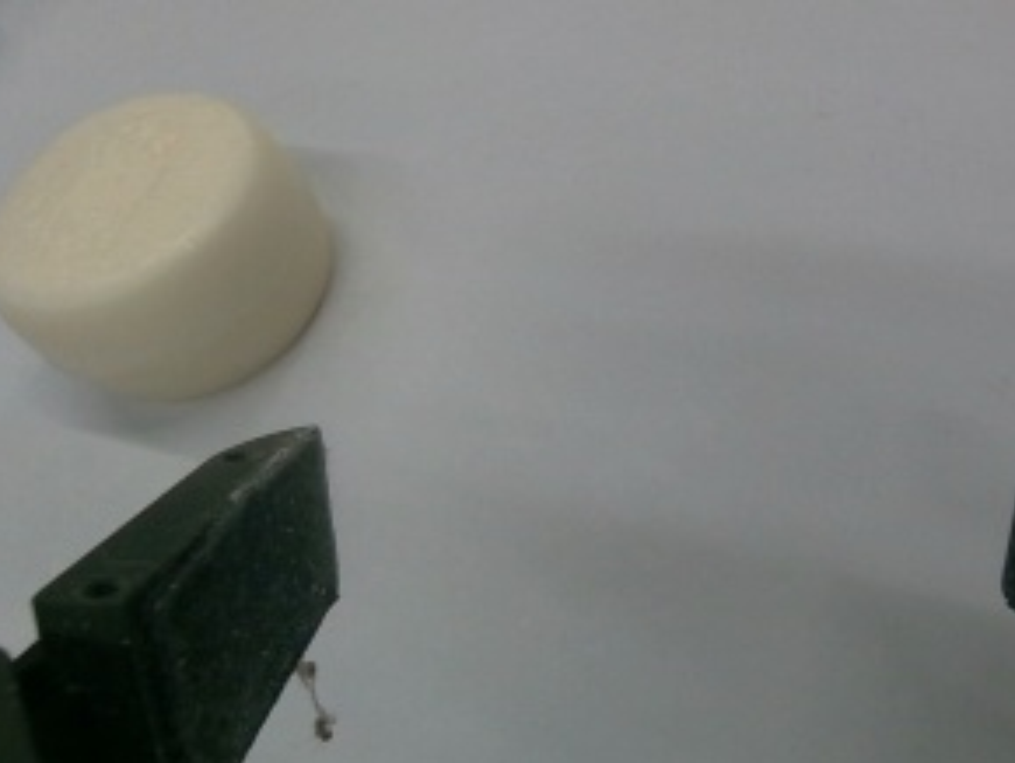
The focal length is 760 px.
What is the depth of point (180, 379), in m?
0.156
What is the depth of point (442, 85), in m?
0.207
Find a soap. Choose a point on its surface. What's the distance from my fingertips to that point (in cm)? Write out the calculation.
Where the fingertips would meet: at (667, 463), depth ≈ 11.2 cm
Soap: at (155, 246), depth ≈ 14.4 cm
Ahead = object depth − fingertip depth = 14.4 − 11.2 = 3.2 cm
Right of the fingertips ≈ -9.5 cm
Down from the fingertips ≈ -3.9 cm
Total distance = √(ahead² + right² + down²) = √(3.2² + (-9.5)² + (-3.9)²) = 10.8 cm
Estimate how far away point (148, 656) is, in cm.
6.0
